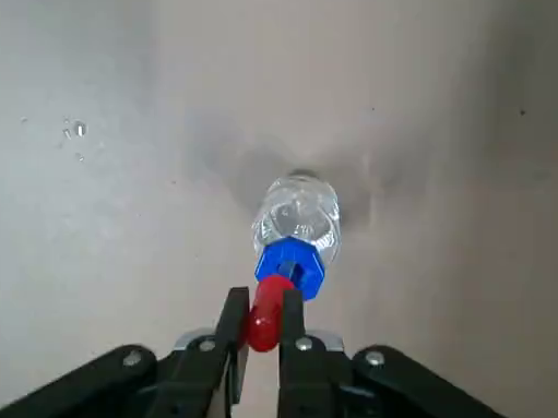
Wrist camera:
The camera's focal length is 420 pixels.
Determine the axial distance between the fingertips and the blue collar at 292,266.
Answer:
0.059m or so.
